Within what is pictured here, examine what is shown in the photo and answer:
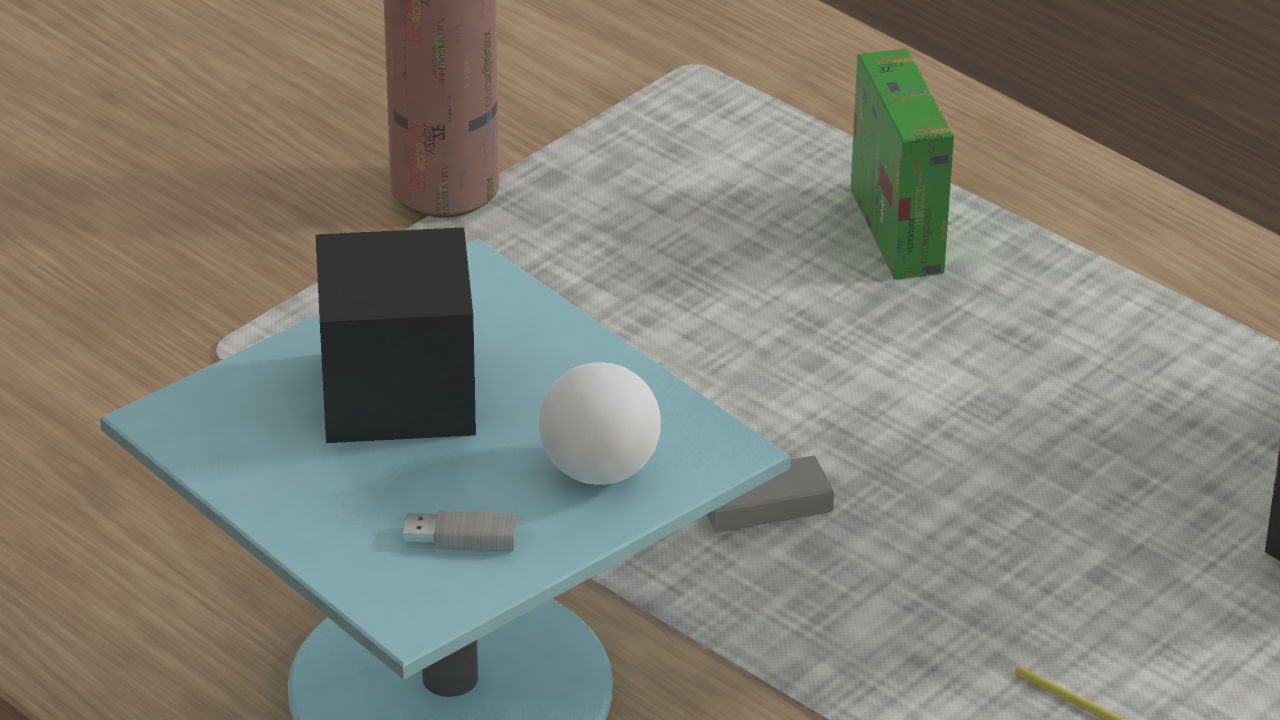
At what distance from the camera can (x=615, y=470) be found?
142.8 centimetres

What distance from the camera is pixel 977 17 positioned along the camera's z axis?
11.008 ft

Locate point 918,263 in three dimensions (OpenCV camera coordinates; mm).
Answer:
(132, -46, 1785)

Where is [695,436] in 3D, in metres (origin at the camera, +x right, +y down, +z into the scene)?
(0.022, 0.030, 1.474)

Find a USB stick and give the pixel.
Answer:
(463,529)

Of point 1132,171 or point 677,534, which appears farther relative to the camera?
point 1132,171

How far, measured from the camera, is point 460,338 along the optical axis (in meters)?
1.44

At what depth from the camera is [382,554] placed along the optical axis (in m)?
1.41

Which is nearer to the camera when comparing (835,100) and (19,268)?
(19,268)

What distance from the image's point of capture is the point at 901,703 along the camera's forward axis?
1548 millimetres

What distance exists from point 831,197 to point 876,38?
153mm

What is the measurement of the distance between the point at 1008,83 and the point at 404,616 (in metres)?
1.95

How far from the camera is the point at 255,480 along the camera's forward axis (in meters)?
1.45

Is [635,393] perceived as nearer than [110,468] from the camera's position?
Yes

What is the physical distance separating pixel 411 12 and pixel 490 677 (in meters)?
0.36

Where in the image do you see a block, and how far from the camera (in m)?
[779,498], 1.634 m

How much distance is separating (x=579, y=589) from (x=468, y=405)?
0.17 meters

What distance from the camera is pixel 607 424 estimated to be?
1.42m

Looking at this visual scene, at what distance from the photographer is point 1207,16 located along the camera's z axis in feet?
11.02
